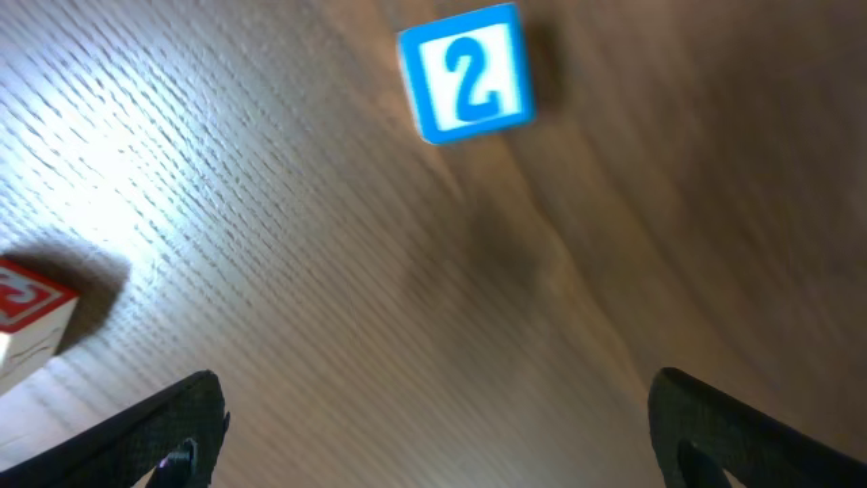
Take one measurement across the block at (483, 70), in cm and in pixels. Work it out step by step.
Physical size ≈ 3.1 cm
Edges: (406, 90), (526, 60)
Apparent size = √((526 - 406)² + (90 - 60)²) = 124 px
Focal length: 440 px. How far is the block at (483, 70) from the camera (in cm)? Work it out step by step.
Distance = focal length × physical size / apparent size = 440 × 3.1 / 124 = 11.0 cm
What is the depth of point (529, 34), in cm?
13.8
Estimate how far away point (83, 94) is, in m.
0.14
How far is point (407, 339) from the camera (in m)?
0.17
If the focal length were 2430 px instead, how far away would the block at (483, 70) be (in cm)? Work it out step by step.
Distance = focal length × physical size / apparent size = 2430 × 3.1 / 124 = 60.8 cm
